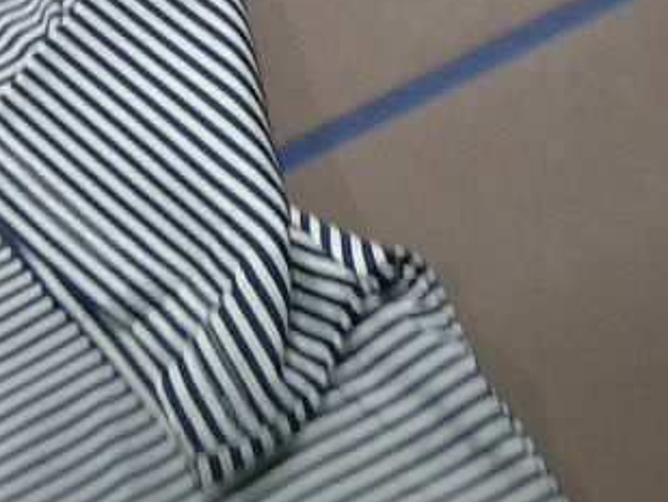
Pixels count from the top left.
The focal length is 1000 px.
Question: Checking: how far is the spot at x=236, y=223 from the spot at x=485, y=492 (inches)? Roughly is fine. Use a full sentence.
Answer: A straight line from the spot at x=236, y=223 to the spot at x=485, y=492 would be 5 inches long.

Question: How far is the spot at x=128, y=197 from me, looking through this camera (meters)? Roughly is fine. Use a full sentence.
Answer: The spot at x=128, y=197 appears at a camera distance of 0.33 meters.

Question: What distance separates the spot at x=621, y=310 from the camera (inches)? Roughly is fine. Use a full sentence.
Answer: Measured from the camera, the spot at x=621, y=310 is 11 inches away.

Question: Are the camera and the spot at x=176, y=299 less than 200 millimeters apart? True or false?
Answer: False.

